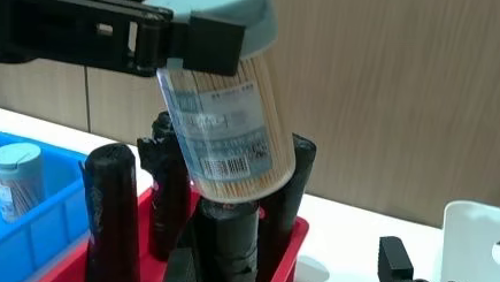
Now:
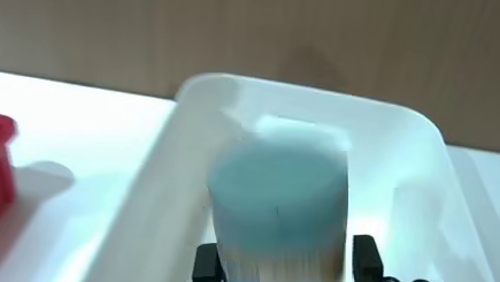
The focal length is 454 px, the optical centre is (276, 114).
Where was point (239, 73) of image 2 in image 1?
[453, 198]
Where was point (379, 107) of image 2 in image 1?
out of view
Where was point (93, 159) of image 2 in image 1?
[339, 258]
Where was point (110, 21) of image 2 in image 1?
[351, 148]
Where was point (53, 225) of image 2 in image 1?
out of view
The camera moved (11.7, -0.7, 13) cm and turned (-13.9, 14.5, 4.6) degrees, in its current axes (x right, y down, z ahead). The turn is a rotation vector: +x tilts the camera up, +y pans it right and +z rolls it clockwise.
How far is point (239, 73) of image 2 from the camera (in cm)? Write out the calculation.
Same point in image 1: (453, 198)
Lens distortion: small
Without the rotation = (453, 198) rotated by (13.9, -14.5, -4.6) degrees = (330, 76)
Parallax in x = 330 − 239 = 91 px
Pixels from centre = 330 − 276 = 54 px
Depth = (focal length × move right − pixels from centre × move ahead) / parallax = (454 × 11.7 − 54 × 13) / 91 = (5311.8 − 702) / 91 = 4609.8 / 91 = 50.7 cm
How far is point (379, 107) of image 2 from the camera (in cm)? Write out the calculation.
Same point in image 1: out of view, so can't triangulate
Depth ≈ 35.8 cm
